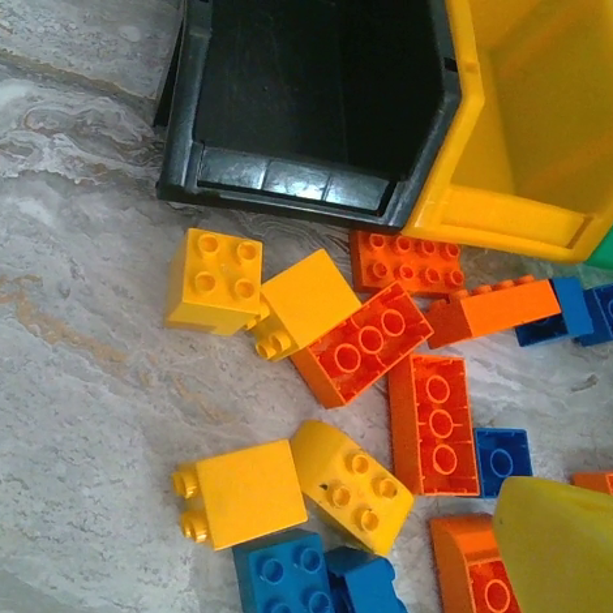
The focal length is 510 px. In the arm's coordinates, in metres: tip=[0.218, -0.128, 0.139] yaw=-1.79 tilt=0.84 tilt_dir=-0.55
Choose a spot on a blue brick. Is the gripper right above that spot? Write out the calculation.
Blue brick: pixel (282, 570)
Where the gripper would land: (135, 497)
Gap right in the picture ≈ 0.053 m
Gap up in the picture ≈ -0.027 m
Picture right, in the arm's axes = (cos(yaw), sin(yaw)) = (cos(-1.79), sin(-1.79)) = (-0.217, -0.976)
Picture up, in the arm's axes = (-sin(yaw), cos(yaw)) = (0.976, -0.217)
Move = gap right × picture right + gap up × picture up = 0.053 × (-0.217, -0.976) + (-0.027) × (0.976, -0.217) = (-0.038, -0.046) m
Goal = tip + move = (0.218, -0.128) + (-0.038, -0.046) = (0.180, -0.174) m
Length of the move = √((-0.038)² + (-0.046)²) = 0.060 m
Lined up (within 0.02 m)? 0.060 ≥ 0.02, so no
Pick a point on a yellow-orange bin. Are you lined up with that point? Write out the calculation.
Yellow-orange bin: pixel (536, 170)
Where the gripper would land: (135, 497)
Gap right in the picture ≈ 0.226 m
Gap up in the picture ≈ 0.186 m
Picture right, in the arm's axes = (cos(yaw), sin(yaw)) = (cos(-1.79), sin(-1.79)) = (-0.217, -0.976)
Picture up, in the arm's axes = (-sin(yaw), cos(yaw)) = (0.976, -0.217)
Move = gap right × picture right + gap up × picture up = 0.226 × (-0.217, -0.976) + 0.186 × (0.976, -0.217) = (0.132, -0.261) m
Goal = tip + move = (0.218, -0.128) + (0.132, -0.261) = (0.350, -0.389) m
Length of the move = √(0.132² + (-0.261)²) = 0.292 m
Lined up (within 0.02 m)? 0.292 ≥ 0.02, so no
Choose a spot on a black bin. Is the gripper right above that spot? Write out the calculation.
Black bin: pixel (308, 110)
Where the gripper would land: (135, 497)
Gap right in the picture ≈ 0.082 m
Gap up in the picture ≈ 0.205 m
Picture right, in the arm's axes = (cos(yaw), sin(yaw)) = (cos(-1.79), sin(-1.79)) = (-0.217, -0.976)
Picture up, in the arm's axes = (-sin(yaw), cos(yaw)) = (0.976, -0.217)
Move = gap right × picture right + gap up × picture up = 0.082 × (-0.217, -0.976) + 0.205 × (0.976, -0.217) = (0.182, -0.125) m
Goal = tip + move = (0.218, -0.128) + (0.182, -0.125) = (0.400, -0.253) m
Length of the move = √(0.182² + (-0.125)²) = 0.221 m
Lined up (within 0.02 m)? 0.221 ≥ 0.02, so no
